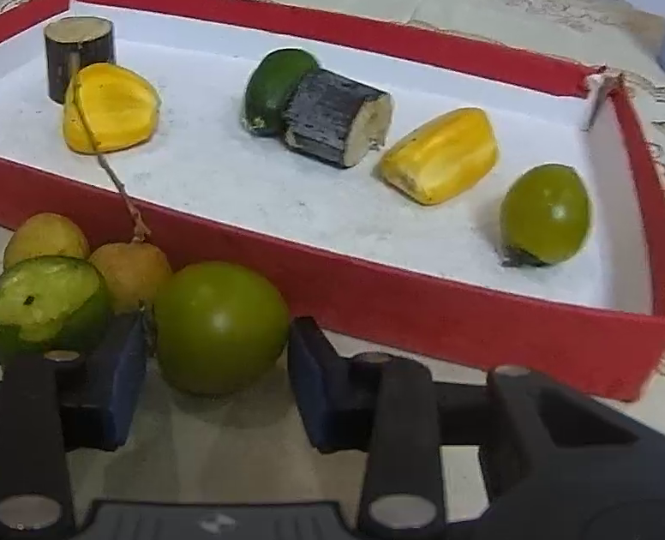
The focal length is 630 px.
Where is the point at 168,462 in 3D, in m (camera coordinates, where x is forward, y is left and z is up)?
(0.154, 0.040, -0.050)

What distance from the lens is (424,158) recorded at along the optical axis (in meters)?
0.247

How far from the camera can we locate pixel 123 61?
1.064 feet

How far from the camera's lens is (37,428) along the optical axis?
71 mm

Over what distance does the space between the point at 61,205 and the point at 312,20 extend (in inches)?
7.68

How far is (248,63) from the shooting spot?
1.103 ft

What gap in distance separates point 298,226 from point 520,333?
3.77 inches

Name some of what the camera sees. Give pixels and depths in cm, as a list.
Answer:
- red box [320, 284]: 17.9 cm
- round green fruit [221, 327]: 13.7 cm
- cut green fruit [47, 303]: 14.6 cm

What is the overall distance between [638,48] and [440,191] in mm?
349

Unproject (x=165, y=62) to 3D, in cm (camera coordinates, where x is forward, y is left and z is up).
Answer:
(32.9, 9.0, 11.4)

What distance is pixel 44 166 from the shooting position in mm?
240

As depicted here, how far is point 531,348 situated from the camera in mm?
179

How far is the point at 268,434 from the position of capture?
16.5 centimetres

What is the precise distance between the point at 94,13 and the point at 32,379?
1.074 feet

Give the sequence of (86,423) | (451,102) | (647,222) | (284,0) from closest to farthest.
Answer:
(86,423) < (647,222) < (451,102) < (284,0)

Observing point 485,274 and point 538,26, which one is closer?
point 485,274

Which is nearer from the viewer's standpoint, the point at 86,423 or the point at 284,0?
the point at 86,423

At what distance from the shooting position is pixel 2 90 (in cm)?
28.7
